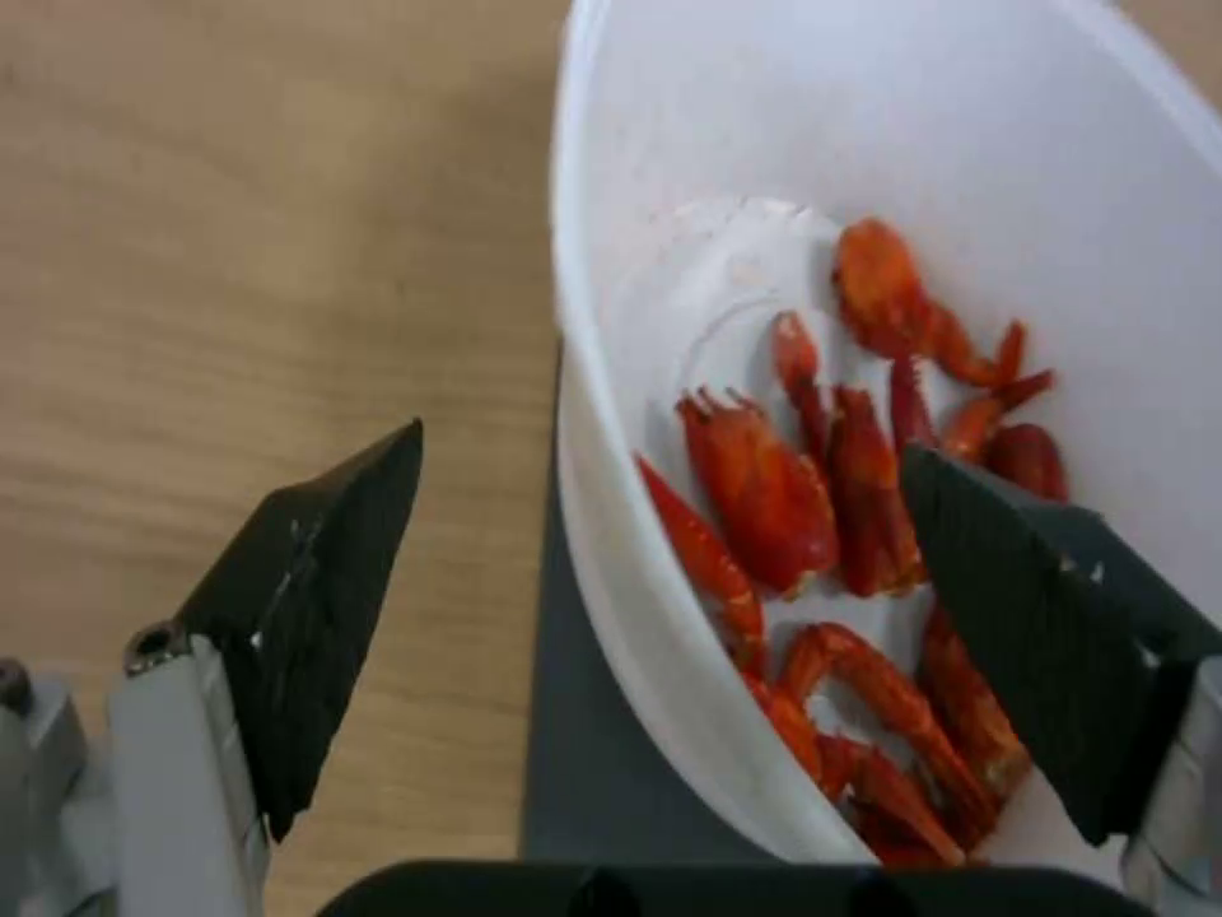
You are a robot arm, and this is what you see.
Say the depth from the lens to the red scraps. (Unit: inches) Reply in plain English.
It's about 7 in away.
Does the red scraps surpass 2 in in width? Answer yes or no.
No.
